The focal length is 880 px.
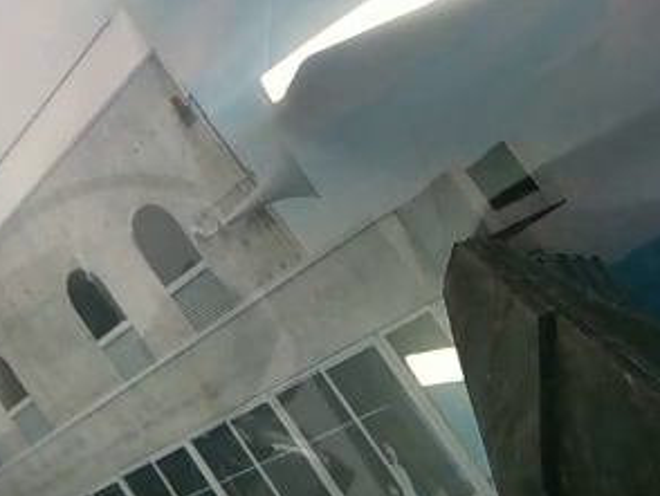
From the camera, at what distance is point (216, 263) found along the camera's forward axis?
18.8cm

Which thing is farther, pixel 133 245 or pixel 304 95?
pixel 133 245

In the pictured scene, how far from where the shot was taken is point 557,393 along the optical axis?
110mm

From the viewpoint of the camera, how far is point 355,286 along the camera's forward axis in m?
0.17

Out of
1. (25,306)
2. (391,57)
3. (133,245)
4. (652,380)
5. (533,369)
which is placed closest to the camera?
(652,380)

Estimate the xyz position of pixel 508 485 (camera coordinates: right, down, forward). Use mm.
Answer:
(25, 33, 132)

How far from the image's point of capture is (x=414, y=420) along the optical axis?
0.579ft

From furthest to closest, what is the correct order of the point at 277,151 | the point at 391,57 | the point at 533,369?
1. the point at 277,151
2. the point at 391,57
3. the point at 533,369

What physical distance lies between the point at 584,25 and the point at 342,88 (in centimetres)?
4.3

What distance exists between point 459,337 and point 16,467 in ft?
0.59

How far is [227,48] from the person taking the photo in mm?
161

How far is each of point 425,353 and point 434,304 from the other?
11 millimetres

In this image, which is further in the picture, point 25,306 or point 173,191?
point 25,306

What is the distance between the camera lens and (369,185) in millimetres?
158

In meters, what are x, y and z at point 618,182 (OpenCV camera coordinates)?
(0.042, -0.010, 0.134)

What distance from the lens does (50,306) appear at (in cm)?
23.0

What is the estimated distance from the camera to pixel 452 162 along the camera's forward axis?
147mm

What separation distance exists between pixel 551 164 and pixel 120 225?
10.3 cm

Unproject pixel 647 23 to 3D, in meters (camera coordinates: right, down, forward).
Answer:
(0.043, -0.031, 0.121)

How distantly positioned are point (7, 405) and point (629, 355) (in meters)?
0.21

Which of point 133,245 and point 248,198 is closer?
point 248,198

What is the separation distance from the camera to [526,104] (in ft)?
0.45
